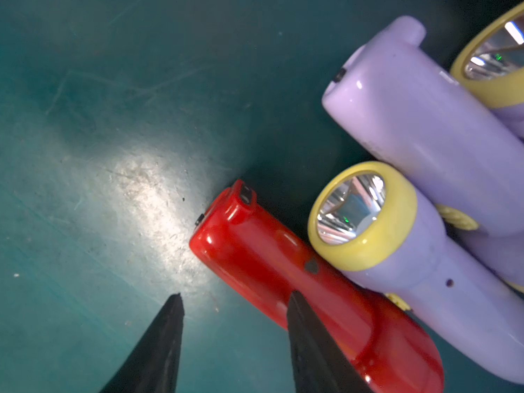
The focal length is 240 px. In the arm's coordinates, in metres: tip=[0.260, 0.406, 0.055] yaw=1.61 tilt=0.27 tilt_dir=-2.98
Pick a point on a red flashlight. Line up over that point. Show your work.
Red flashlight: pixel (274, 269)
Spot straight below the gripper: (231, 257)
Gap right in the picture: about 0.019 m
Gap up in the picture: about 0.015 m (as if seen from straight overhead; perspective puts the point's pixel below the landing spot)
Picture right, in the arm's axes = (cos(yaw), sin(yaw)) = (cos(1.61), sin(1.61)) = (-0.039, 0.999)
Picture up, in the arm's axes = (-sin(yaw), cos(yaw)) = (-0.999, -0.039)
Move = gap right * picture right + gap up * picture up = 0.019 * (-0.039, 0.999) + 0.015 * (-0.999, -0.039) = (-0.016, 0.018) m
Goal = tip + move = (0.260, 0.406) + (-0.016, 0.018) = (0.244, 0.424) m
Distance to move = sqrt((-0.016)^2 + 0.018^2) = 0.024 m
Lined up to begin with (within 0.02 m)? 0.024 >= 0.02, so no
